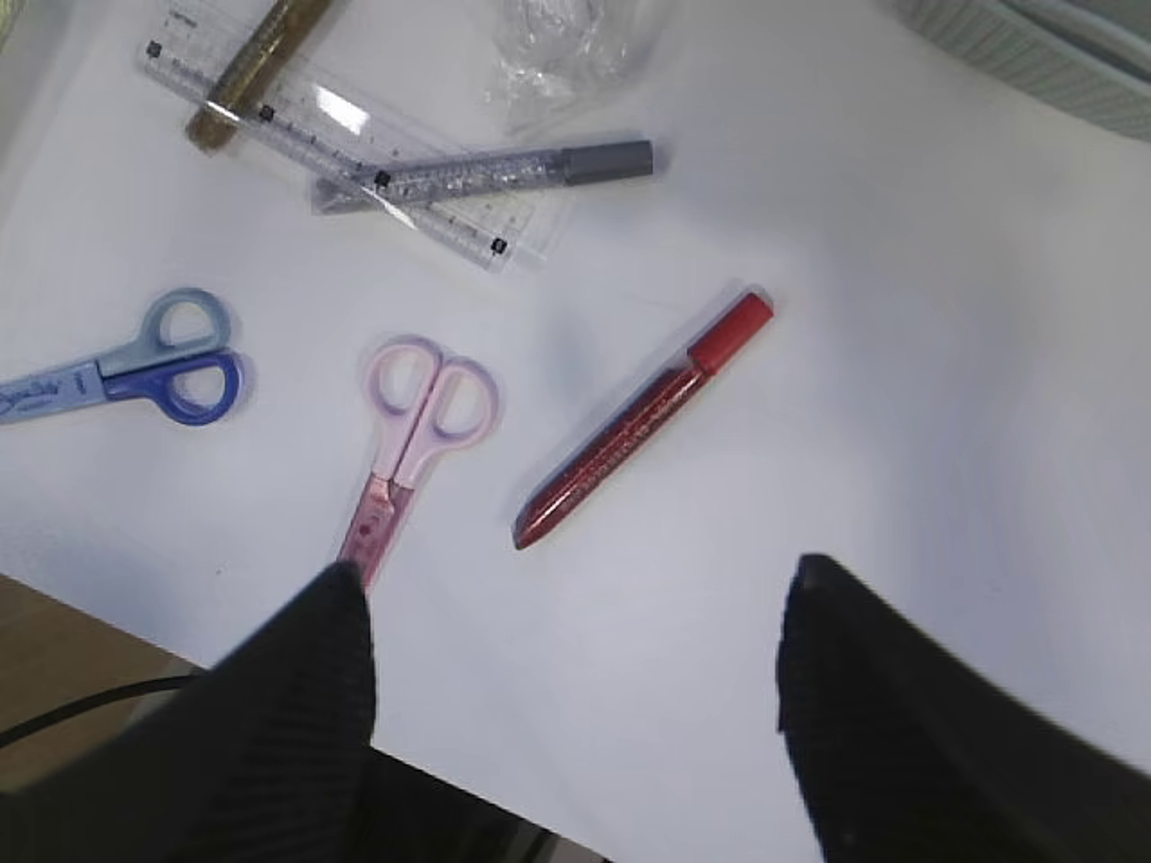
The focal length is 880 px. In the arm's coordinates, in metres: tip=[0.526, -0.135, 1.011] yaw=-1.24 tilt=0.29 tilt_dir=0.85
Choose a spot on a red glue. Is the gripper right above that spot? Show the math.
Red glue: pixel (637, 421)
Spot straight below the gripper: (644, 366)
Error right in the image ~ -0.001 m
Error up in the image ~ -0.020 m
Image right, in the arm's axes = (cos(yaw), sin(yaw)) = (cos(-1.24), sin(-1.24)) = (0.325, -0.946)
Image up, in the arm's axes = (-sin(yaw), cos(yaw)) = (0.946, 0.325)
Move = error right * image right + error up * image up = -0.001 * (0.325, -0.946) + (-0.020) * (0.946, 0.325) = (-0.019, -0.006) m
Goal = tip + move = (0.526, -0.135) + (-0.019, -0.006) = (0.507, -0.141) m
Length of the move = sqrt((-0.019)**2 + (-0.006)**2) = 0.01992 m
Lined up (within 0.02 m)? 0.01992 < 0.02, so yes
